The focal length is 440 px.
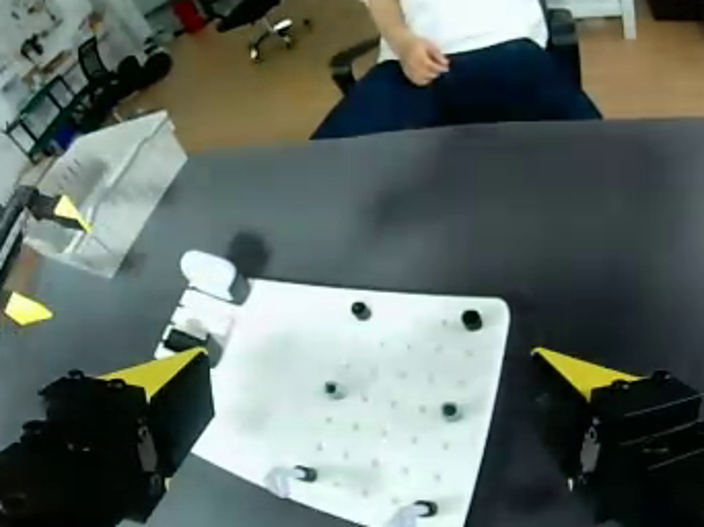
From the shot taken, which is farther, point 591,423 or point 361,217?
point 361,217

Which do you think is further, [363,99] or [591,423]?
[363,99]

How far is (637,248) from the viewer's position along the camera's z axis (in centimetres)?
24.9

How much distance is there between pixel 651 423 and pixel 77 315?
0.602 m

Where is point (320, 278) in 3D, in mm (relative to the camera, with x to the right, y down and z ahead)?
(-26, 13, 358)

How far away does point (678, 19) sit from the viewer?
1.280 meters

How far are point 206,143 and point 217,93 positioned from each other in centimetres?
60.4

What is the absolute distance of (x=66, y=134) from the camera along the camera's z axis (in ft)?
10.346

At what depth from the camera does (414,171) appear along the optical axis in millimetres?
382

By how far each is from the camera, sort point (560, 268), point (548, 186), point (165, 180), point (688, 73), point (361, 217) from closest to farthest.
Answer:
point (560, 268), point (548, 186), point (361, 217), point (165, 180), point (688, 73)

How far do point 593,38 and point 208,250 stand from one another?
1.803m

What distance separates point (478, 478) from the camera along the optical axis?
0.220m

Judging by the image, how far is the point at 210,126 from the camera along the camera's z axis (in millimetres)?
2426

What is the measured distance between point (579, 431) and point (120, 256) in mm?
562

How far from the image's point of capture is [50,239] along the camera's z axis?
67.3cm

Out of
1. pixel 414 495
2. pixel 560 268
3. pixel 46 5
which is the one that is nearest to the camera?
pixel 414 495

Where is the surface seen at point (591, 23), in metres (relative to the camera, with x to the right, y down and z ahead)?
(1.070, -1.049, 1.516)

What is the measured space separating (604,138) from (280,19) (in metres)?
3.479

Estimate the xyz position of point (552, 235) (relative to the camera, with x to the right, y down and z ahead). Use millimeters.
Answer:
(141, -17, 286)

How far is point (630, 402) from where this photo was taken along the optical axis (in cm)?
6.8

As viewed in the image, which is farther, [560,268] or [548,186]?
[548,186]

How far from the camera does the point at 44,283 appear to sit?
1.972ft

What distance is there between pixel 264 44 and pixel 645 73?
2617mm
